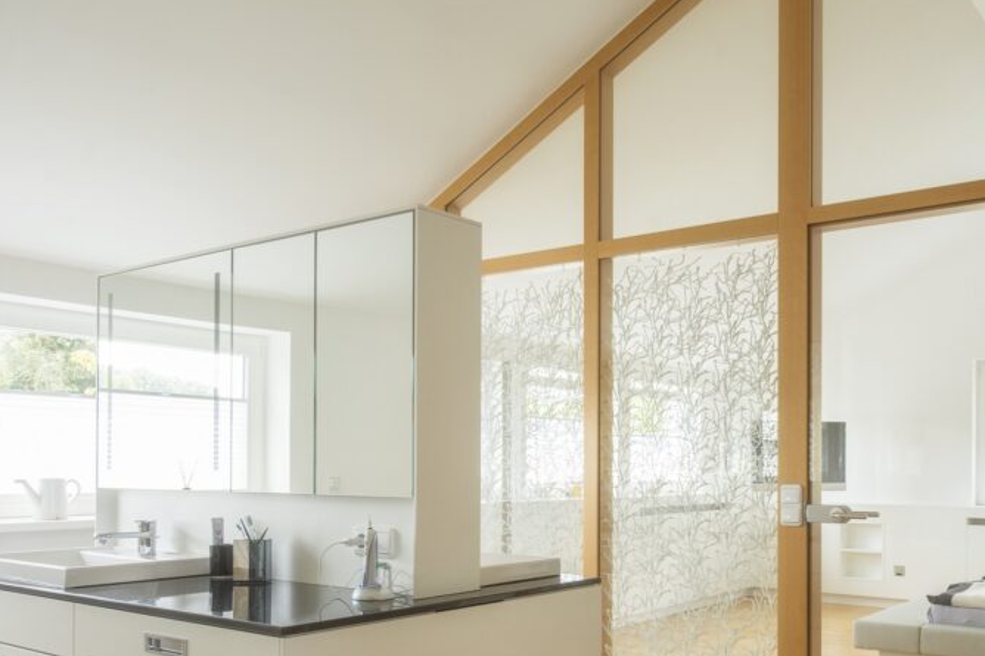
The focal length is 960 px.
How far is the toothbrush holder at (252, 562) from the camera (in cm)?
291.5
